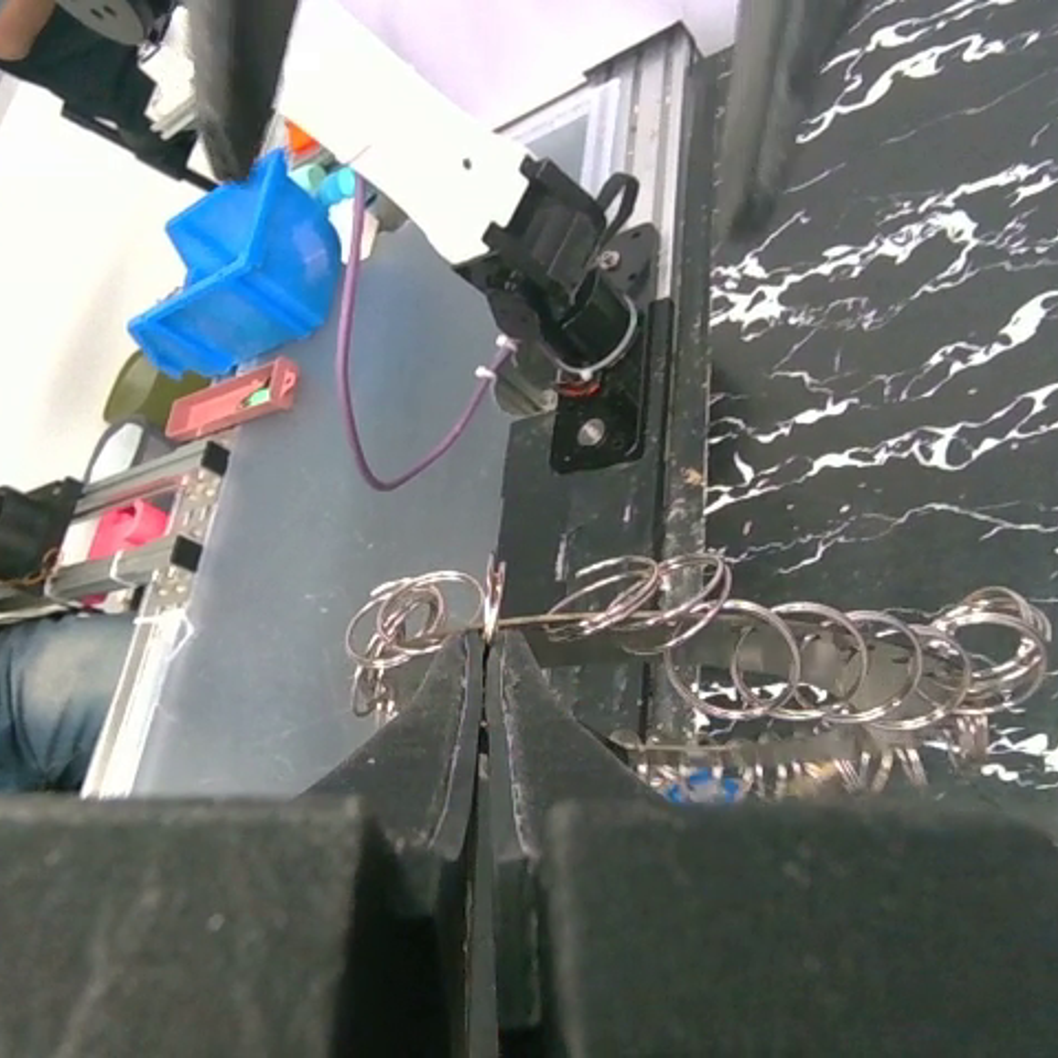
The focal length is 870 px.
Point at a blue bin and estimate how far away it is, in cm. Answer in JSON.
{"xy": [256, 254], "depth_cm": 82.1}
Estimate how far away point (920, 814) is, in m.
0.033
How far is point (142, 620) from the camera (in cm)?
86.7
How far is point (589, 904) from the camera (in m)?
0.033
